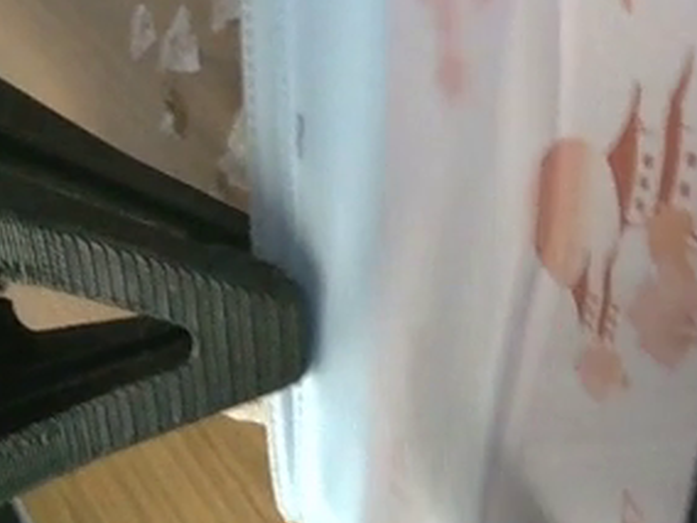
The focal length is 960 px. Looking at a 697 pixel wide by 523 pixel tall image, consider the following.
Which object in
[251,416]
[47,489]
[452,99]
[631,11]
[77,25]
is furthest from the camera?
[47,489]

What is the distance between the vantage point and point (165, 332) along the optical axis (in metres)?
0.135

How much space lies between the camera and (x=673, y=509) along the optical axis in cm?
8.1

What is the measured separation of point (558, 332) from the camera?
9.1 cm

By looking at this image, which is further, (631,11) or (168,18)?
(168,18)

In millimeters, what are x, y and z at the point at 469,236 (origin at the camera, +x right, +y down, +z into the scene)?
(13, -2, 101)

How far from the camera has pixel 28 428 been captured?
0.427 feet

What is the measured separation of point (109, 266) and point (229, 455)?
2.96 inches

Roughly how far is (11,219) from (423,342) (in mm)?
52

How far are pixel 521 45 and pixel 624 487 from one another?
42mm

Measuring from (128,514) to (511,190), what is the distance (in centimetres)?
18.2

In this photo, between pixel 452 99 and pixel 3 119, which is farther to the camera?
pixel 3 119

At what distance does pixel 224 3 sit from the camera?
0.162 m

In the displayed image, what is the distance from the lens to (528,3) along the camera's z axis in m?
0.089

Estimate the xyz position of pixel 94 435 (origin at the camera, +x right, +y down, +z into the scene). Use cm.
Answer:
(-3.5, 2.4, 13.2)

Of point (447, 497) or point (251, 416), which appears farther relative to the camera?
point (251, 416)

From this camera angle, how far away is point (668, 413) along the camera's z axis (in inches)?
3.17

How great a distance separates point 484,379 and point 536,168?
0.024 m

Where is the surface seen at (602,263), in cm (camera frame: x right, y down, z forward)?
(2.3, 0.0, 8.6)

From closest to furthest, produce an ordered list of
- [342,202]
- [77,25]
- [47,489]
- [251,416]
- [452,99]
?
[452,99], [342,202], [251,416], [77,25], [47,489]

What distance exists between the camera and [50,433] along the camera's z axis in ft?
0.429

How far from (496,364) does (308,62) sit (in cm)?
4.7

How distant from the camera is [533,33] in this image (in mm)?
89
